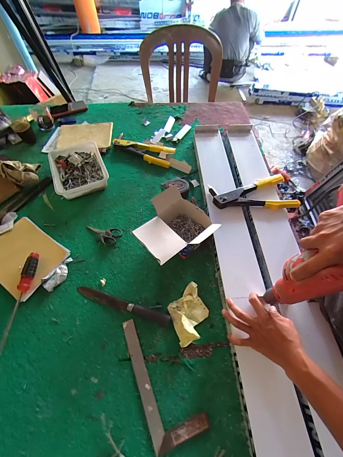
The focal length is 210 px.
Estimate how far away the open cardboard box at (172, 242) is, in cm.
56.6
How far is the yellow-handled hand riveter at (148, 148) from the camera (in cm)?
81.2
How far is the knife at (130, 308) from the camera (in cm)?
52.3
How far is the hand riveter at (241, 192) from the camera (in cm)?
64.5
